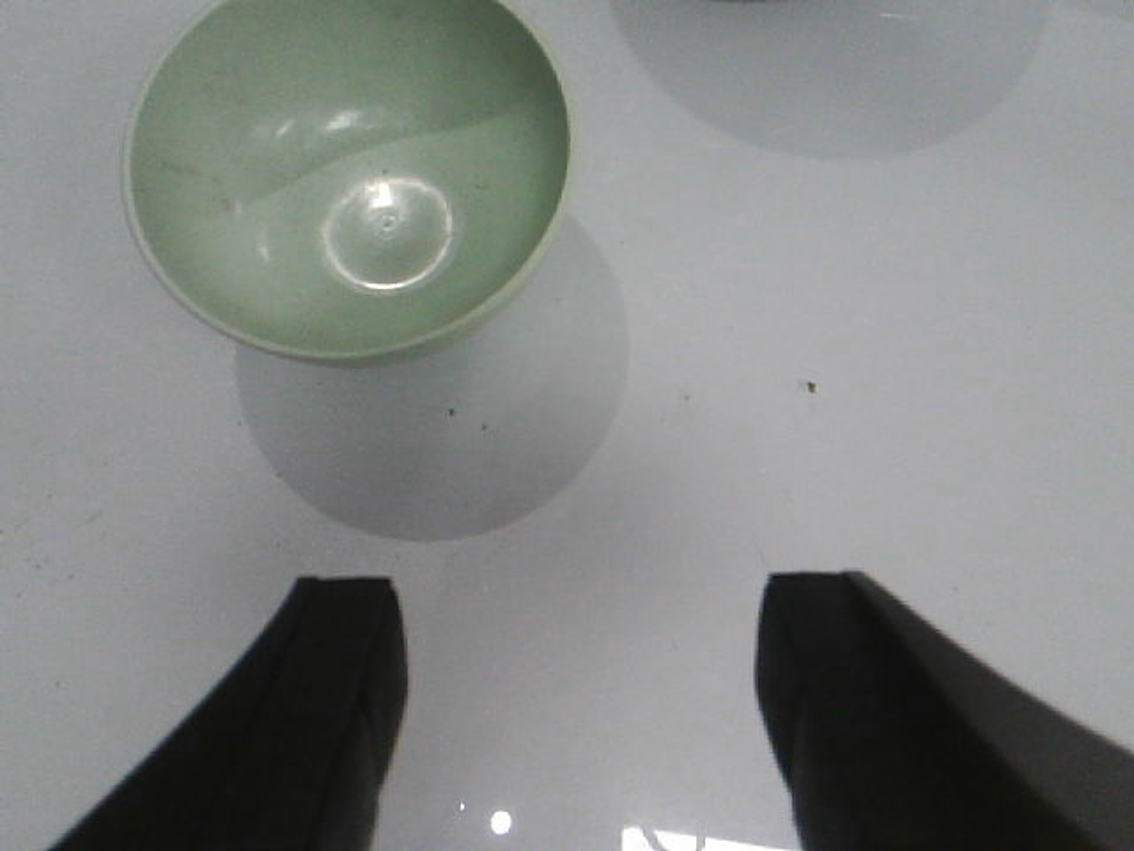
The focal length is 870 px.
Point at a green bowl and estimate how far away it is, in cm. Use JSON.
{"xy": [348, 163], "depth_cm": 32.7}
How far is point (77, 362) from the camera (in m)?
0.304
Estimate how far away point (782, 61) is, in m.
0.336
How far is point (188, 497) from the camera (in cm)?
29.1
